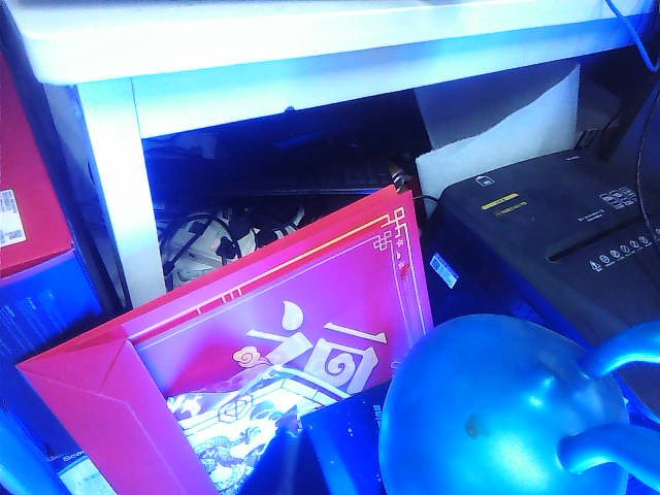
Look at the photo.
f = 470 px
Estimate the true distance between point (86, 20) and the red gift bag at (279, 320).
Approximately 31.1 cm
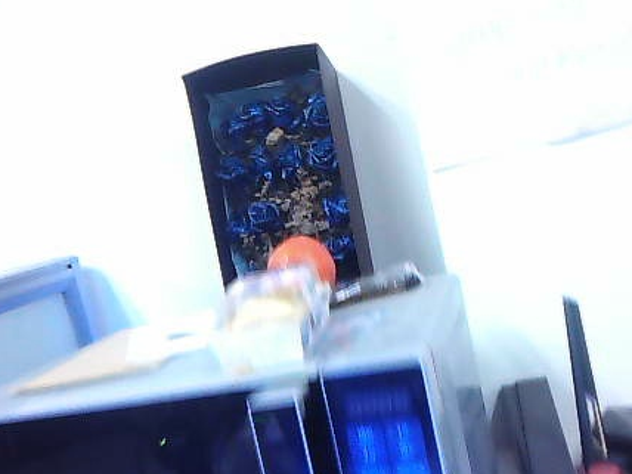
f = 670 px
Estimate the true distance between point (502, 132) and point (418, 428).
Approximately 50.4 cm
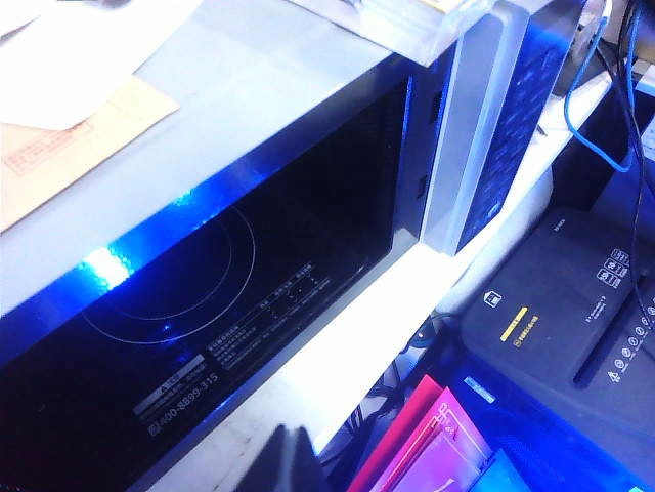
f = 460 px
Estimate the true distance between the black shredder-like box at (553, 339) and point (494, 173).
Approximately 39.2 cm
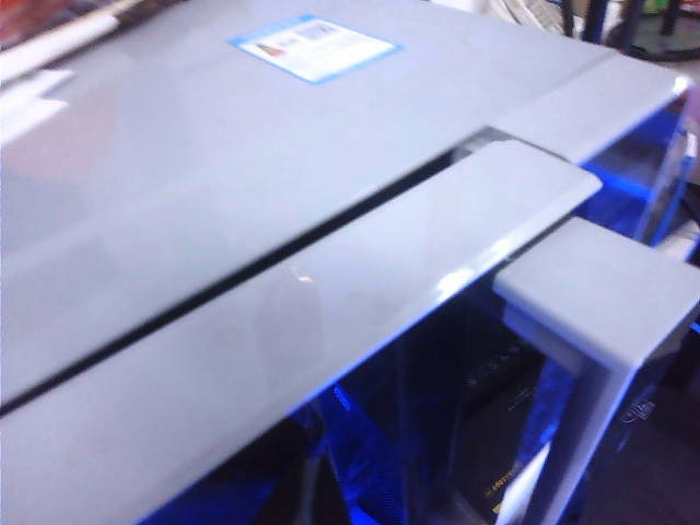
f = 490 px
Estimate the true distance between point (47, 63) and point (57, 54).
Approximately 0.6 cm
